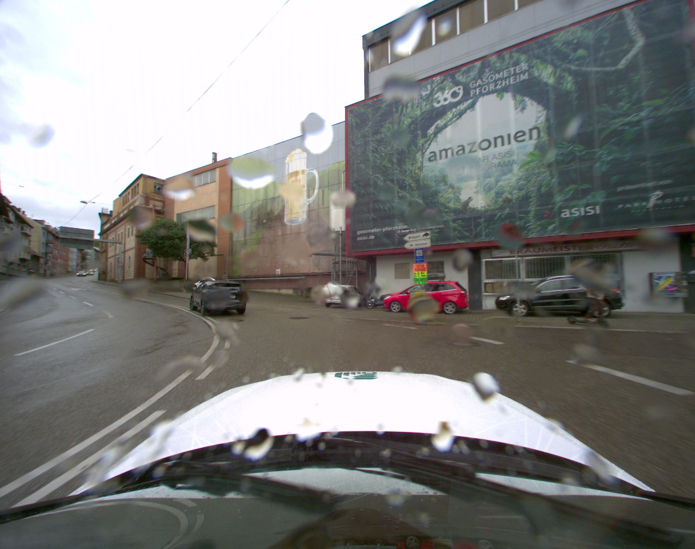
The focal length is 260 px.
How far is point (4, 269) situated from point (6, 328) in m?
61.3

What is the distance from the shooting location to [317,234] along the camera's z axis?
2823 centimetres

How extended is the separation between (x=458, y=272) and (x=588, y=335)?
811 cm

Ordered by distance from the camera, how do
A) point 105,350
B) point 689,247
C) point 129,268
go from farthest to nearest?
point 129,268 > point 689,247 > point 105,350

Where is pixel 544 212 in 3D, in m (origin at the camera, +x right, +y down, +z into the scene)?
(9.02, -2.79, 12.19)

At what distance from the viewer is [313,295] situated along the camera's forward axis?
91.7 feet

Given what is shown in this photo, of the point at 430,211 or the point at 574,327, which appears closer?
the point at 574,327

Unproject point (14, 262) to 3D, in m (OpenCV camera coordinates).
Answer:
(-65.99, -2.11, 50.74)

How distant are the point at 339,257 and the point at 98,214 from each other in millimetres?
63044

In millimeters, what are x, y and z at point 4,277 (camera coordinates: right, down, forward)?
(-61423, 858, 45876)

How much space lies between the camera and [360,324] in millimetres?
9240

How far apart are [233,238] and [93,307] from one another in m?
21.7

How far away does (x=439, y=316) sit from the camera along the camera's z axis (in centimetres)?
1155

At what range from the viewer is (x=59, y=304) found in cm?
1484

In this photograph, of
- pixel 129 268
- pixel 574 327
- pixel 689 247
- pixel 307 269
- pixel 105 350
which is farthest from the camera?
pixel 129 268

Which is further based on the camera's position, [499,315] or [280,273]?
[280,273]

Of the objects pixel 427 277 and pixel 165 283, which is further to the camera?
pixel 165 283

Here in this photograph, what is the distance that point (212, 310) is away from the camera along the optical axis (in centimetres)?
1131

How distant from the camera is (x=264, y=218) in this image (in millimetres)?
31539

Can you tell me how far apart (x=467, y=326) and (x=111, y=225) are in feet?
207

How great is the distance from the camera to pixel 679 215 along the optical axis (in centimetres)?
1027

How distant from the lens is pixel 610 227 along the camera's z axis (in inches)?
439

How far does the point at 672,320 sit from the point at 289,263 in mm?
27921
